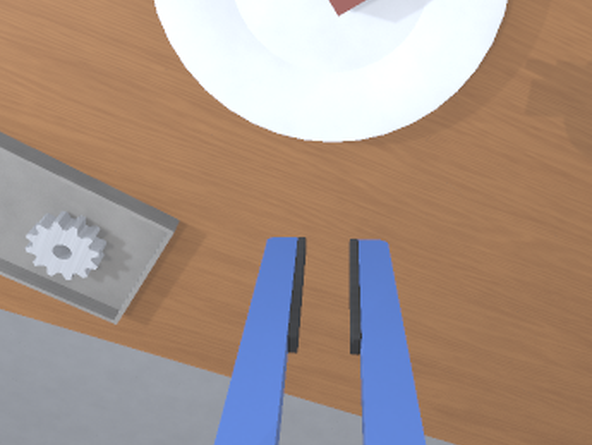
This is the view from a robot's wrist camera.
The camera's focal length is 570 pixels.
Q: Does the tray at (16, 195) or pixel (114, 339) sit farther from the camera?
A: pixel (114, 339)
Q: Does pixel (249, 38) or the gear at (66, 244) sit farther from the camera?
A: gear at (66, 244)
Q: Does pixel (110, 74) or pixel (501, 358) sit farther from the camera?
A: pixel (501, 358)
